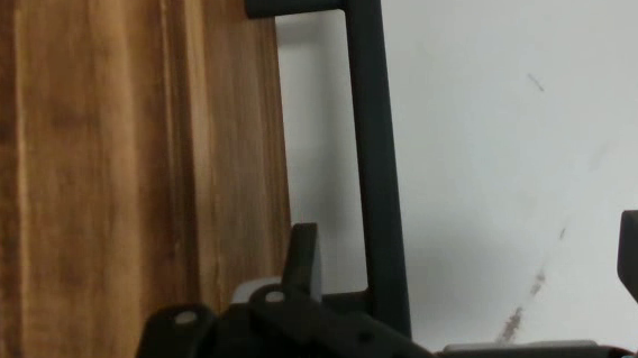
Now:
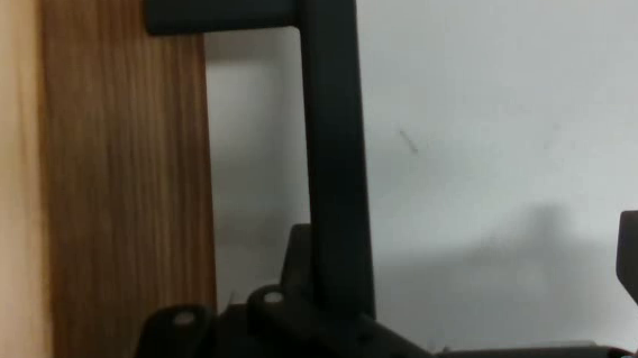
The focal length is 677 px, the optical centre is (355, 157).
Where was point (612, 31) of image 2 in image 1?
out of view
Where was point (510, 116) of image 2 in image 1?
[612, 63]
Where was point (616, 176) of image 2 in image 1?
out of view
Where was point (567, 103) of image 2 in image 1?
out of view
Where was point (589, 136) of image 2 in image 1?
out of view
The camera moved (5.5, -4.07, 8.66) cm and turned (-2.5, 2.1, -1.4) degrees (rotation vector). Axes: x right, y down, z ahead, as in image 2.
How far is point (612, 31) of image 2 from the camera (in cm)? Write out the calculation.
Match in image 1: out of view, so can't triangulate
Depth by eye ≈ 23.0 cm
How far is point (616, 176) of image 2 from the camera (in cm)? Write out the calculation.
Match in image 1: out of view, so can't triangulate
Depth by eye ≈ 22.6 cm
